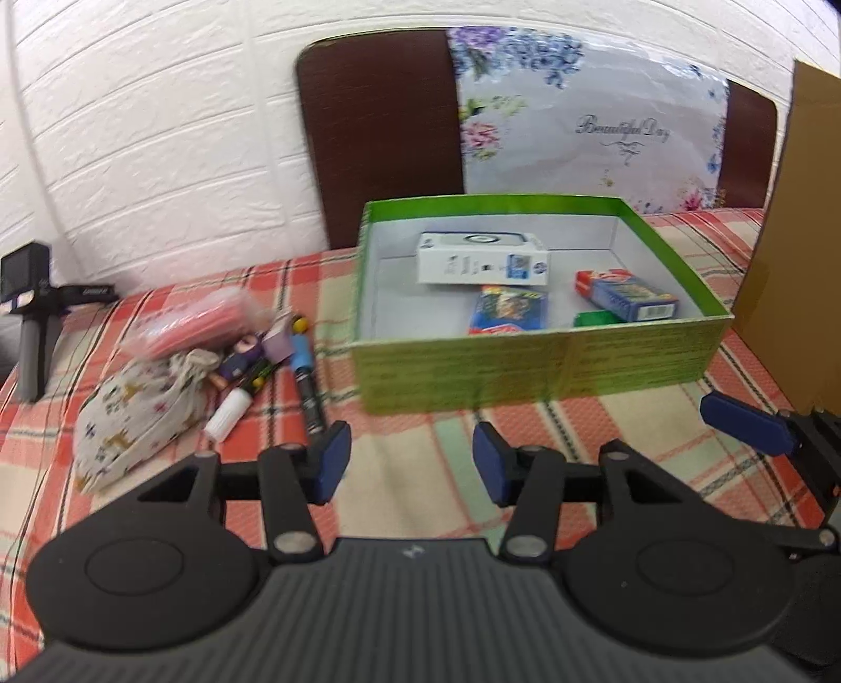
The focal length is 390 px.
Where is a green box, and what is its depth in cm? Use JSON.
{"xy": [416, 359], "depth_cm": 22.8}
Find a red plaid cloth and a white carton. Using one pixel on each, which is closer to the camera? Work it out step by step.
Red plaid cloth: at (410, 480), depth ≈ 22.7 cm
White carton: at (448, 257), depth ≈ 32.6 cm
Depths: 22.7 < 32.6
Closer to the camera: red plaid cloth
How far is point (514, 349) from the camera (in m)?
0.225
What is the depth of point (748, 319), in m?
0.271
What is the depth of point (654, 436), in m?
0.230
